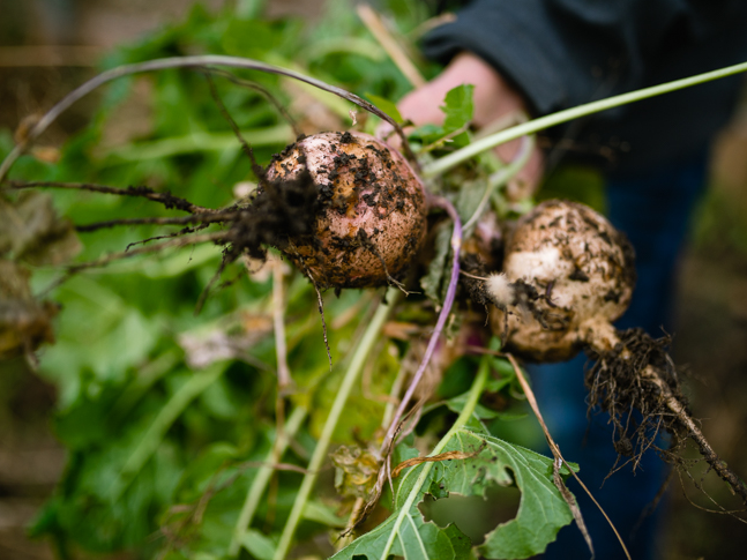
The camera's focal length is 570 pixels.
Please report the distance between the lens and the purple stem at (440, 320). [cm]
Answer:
24.7 cm
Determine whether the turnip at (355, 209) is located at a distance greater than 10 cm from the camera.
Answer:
yes
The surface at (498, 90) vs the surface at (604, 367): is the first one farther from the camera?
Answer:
yes
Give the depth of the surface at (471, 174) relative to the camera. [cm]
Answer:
28.2 cm
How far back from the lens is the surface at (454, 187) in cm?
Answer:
28.3 cm
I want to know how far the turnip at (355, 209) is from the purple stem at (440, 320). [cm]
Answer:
6.0 cm
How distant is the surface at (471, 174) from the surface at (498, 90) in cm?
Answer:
7.1 cm
